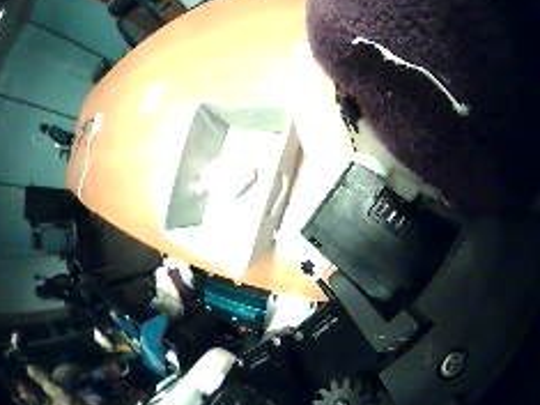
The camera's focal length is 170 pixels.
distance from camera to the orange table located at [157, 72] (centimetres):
64.5
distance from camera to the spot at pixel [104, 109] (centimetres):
84.9
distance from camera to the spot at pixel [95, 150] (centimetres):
84.4
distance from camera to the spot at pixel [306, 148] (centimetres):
43.9
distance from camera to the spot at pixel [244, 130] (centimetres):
47.7
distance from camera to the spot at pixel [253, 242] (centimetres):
31.2
